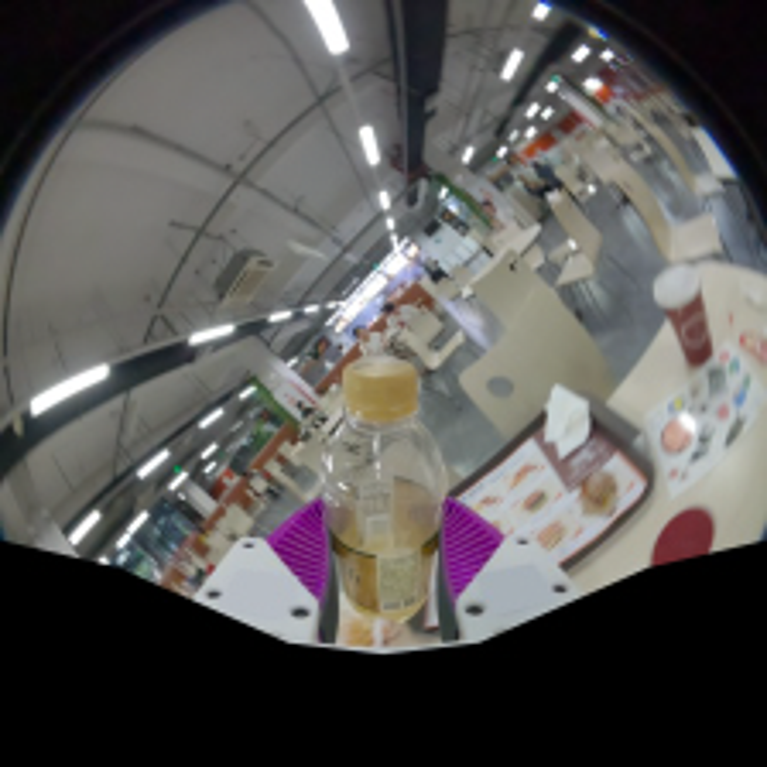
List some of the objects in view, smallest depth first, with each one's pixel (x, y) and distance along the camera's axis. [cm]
- white crumpled napkin: [570, 419], 40.5 cm
- ceiling light: [368, 135], 271.4 cm
- air conditioner: [241, 279], 364.9 cm

